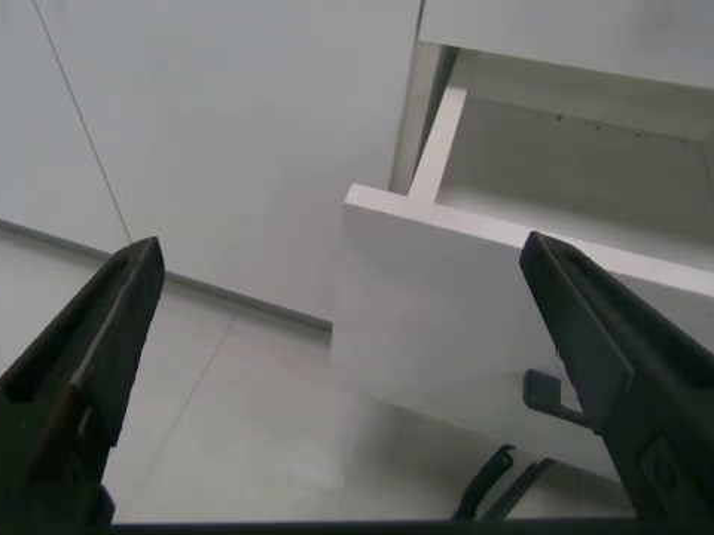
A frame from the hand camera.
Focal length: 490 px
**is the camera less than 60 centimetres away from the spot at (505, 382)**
Yes

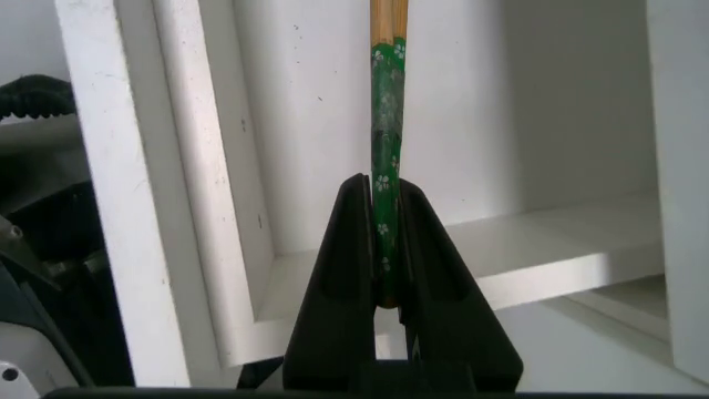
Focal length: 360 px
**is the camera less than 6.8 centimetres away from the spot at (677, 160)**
No

